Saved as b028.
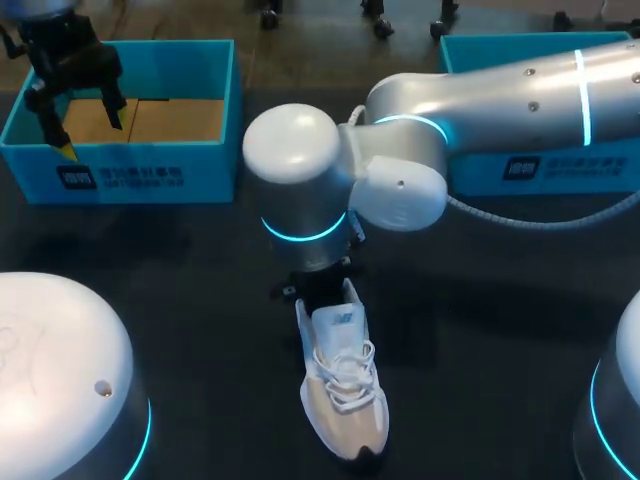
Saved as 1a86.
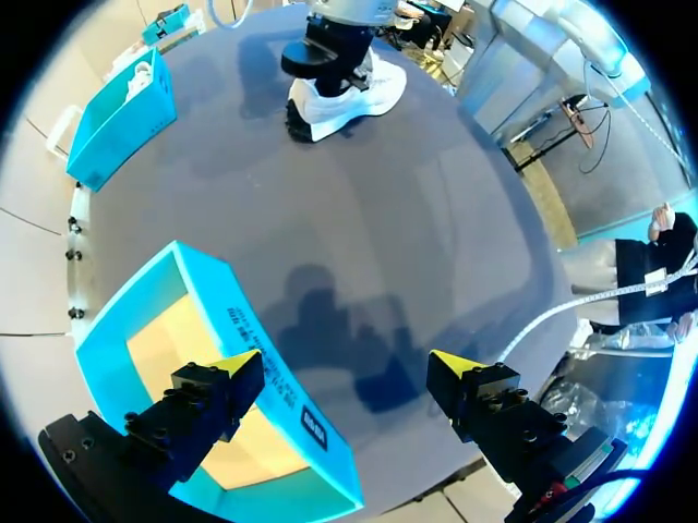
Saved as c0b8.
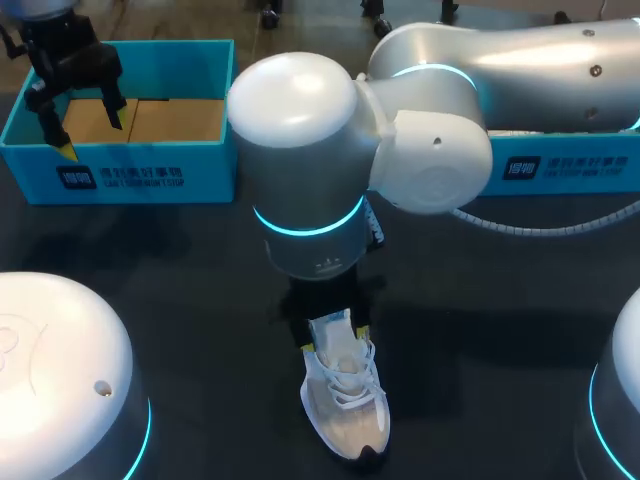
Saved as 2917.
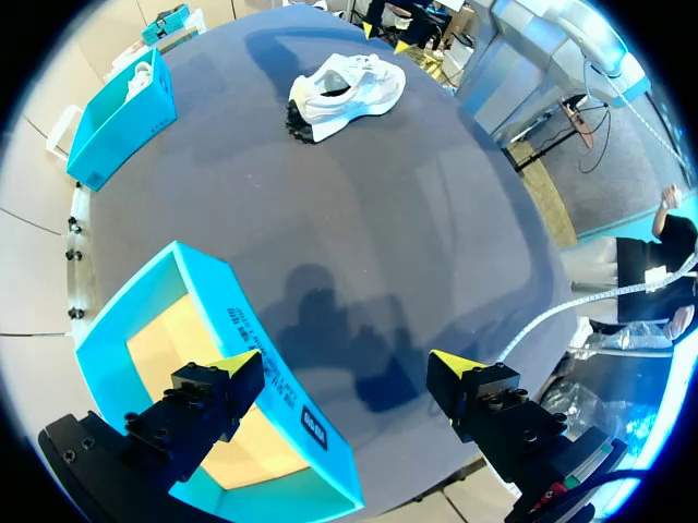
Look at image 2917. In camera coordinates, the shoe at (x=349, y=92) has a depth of 29.6 centimeters.
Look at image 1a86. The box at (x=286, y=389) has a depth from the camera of 24.9 centimeters.
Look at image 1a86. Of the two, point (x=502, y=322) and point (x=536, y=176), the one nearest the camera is point (x=502, y=322).
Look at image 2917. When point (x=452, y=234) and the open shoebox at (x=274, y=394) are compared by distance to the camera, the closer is the open shoebox at (x=274, y=394).
